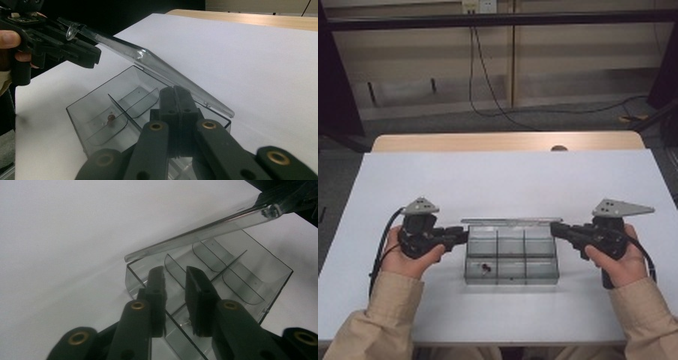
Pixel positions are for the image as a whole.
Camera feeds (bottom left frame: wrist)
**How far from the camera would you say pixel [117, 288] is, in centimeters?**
18.3 cm, roughly.

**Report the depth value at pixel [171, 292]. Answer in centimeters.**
Its depth is about 19.7 cm.

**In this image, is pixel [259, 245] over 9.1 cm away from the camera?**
yes

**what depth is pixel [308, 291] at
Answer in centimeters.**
About 27.0 cm from the camera.

